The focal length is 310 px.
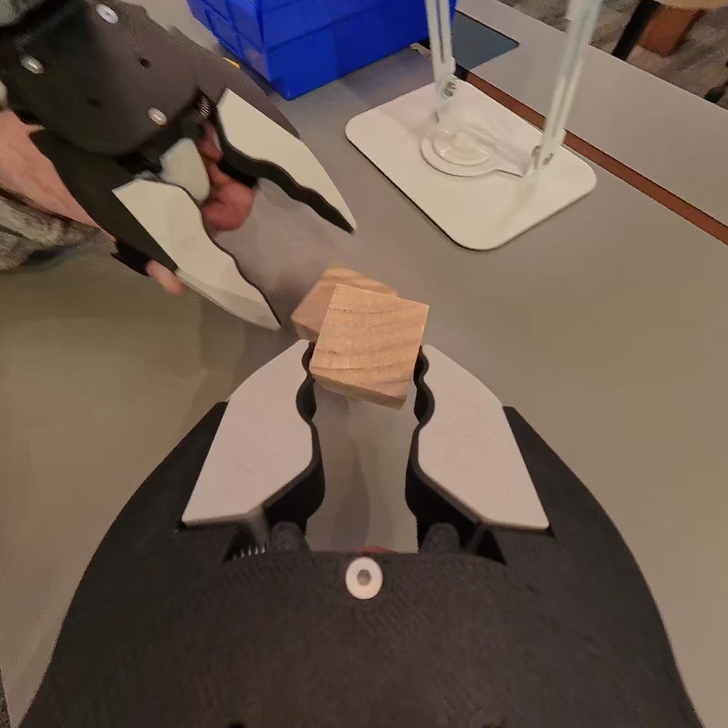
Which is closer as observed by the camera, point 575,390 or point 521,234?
point 575,390

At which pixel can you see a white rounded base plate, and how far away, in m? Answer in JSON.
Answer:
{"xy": [492, 204], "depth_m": 0.285}

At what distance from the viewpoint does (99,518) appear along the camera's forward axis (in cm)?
19.5

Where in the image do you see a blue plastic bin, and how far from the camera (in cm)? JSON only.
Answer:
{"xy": [315, 43], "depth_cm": 33.2}

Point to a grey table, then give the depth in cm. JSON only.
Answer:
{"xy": [590, 354], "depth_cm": 22.8}

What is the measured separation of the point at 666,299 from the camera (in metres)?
0.244

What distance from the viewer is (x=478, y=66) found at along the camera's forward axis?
38.0 centimetres

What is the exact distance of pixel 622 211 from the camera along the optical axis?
11.06 inches

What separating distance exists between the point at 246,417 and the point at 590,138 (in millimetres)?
439

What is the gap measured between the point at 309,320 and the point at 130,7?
0.161m

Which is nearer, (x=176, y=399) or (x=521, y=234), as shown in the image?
(x=176, y=399)

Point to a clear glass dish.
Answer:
(457, 148)

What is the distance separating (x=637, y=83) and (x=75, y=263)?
2.072 feet

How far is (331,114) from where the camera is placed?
0.352 meters

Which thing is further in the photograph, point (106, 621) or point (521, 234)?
point (521, 234)

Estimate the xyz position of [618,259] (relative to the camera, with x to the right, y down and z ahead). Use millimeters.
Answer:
(217, -89, 261)

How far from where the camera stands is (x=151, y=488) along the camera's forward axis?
68 mm

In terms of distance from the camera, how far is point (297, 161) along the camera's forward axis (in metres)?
0.175

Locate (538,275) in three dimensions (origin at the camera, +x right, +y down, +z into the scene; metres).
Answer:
(0.147, -0.074, 0.257)

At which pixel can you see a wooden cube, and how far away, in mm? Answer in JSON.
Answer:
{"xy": [368, 346], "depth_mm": 116}

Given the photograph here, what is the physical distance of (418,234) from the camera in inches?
10.98

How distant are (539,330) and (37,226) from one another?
36.3cm
